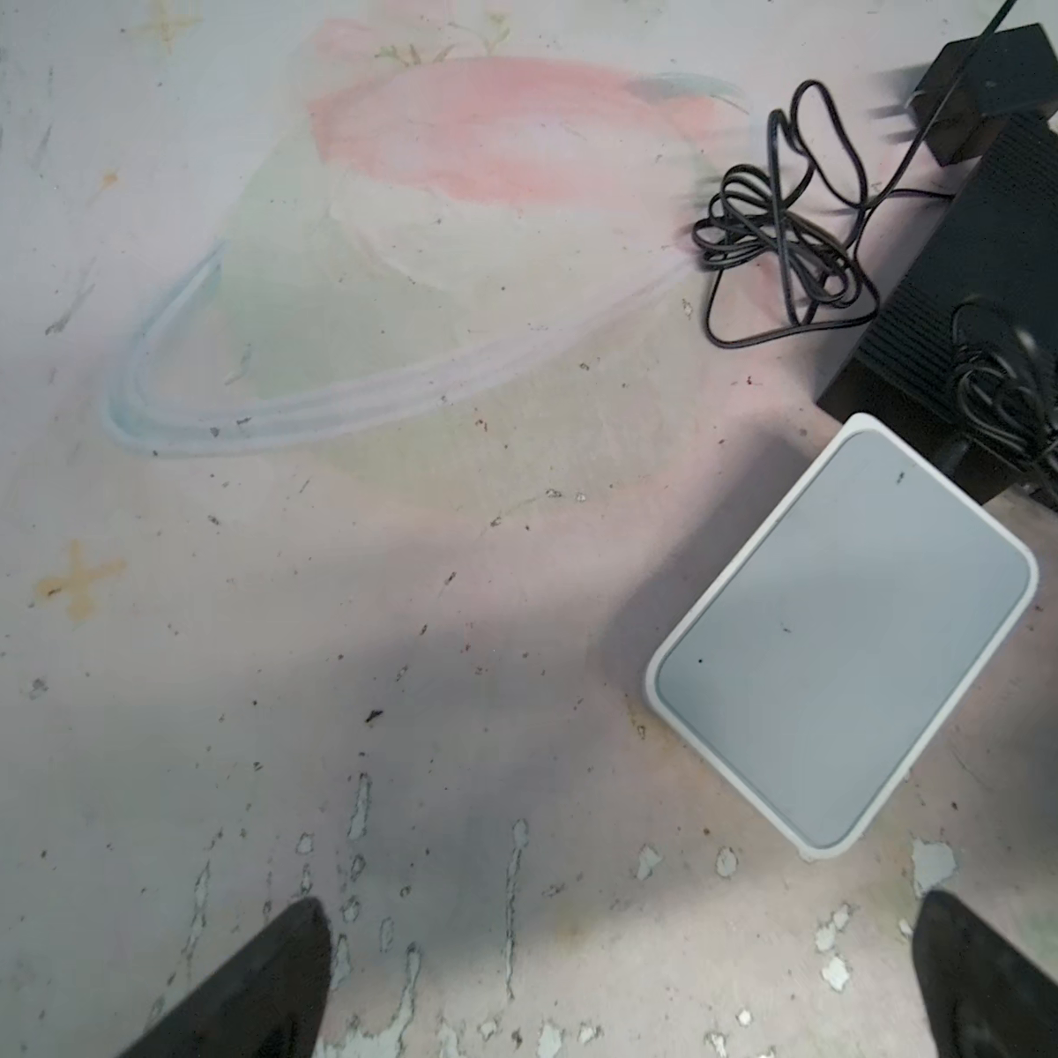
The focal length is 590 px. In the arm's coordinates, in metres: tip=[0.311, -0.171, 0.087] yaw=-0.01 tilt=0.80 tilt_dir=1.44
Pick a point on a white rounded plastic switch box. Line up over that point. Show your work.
White rounded plastic switch box: at (813, 670)
Going straight down, the gripper lands at: (576, 866)
Gap right in the image ≈ 0.064 m
Gap up in the image ≈ 0.048 m
Image right, in the arm's axes = (cos(yaw), sin(yaw)) = (cos(-0.01), sin(-0.01)) = (1.000, -0.010)
Image up, in the arm's axes = (-sin(yaw), cos(yaw)) = (0.010, 1.000)
Move = gap right × image right + gap up × image up = 0.064 × (1.000, -0.010) + 0.048 × (0.010, 1.000) = (0.064, 0.047) m
New position = tip + move = (0.311, -0.171) + (0.064, 0.047) = (0.375, -0.124) m
Length of the move = √(0.064² + 0.047²) = 0.079 m
Lined up to begin with (within 0.02 m)? 0.079 ≥ 0.02, so no
